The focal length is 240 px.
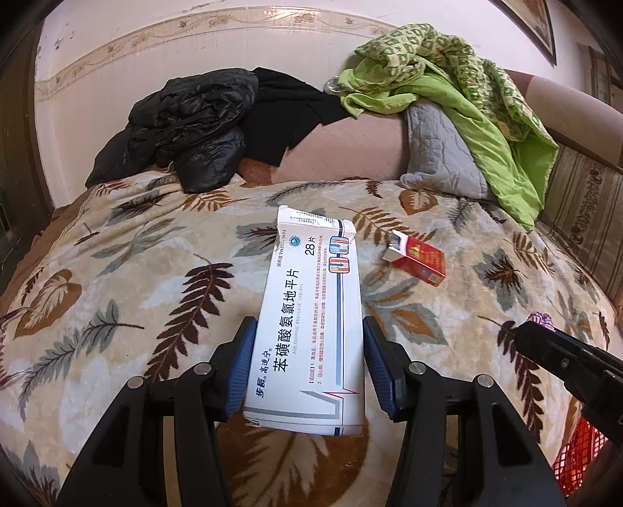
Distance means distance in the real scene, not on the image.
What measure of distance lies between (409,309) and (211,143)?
1.656ft

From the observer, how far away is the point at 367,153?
60.2 cm

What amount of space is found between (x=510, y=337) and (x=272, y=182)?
587mm

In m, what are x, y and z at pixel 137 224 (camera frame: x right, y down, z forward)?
(-0.320, -0.065, 0.355)

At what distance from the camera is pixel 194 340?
0.205 m

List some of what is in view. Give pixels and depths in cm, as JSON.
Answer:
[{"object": "white medicine box", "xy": [312, 332], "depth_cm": 10.6}]

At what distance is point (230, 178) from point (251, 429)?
496mm

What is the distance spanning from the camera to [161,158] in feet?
1.483

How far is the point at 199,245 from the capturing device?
32.2cm

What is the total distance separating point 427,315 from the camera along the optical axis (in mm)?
248

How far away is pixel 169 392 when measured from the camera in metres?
0.062

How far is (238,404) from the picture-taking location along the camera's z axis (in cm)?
7.2

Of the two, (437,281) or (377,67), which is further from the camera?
(377,67)

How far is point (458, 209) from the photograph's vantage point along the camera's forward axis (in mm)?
497

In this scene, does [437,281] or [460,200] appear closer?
[437,281]

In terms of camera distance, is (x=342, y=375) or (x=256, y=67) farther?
(x=256, y=67)

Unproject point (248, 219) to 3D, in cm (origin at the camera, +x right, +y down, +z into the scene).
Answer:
(-10.6, -6.9, 39.7)

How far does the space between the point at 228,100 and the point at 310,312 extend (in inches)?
21.75
